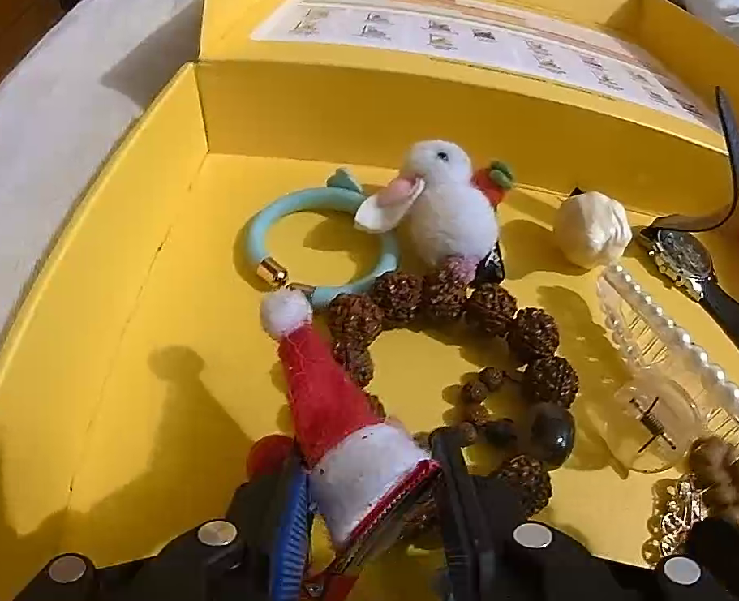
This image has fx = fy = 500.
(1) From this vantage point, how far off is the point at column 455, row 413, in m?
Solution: The camera is 0.166 m from the point at column 455, row 413.
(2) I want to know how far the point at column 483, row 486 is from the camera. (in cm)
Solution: Close to 9.2 cm.
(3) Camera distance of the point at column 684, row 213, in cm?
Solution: 24.0 cm.
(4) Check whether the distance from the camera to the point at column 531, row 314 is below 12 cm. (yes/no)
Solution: No.
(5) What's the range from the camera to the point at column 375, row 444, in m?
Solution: Around 0.100 m.
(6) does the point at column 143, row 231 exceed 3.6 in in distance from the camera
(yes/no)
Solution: Yes.
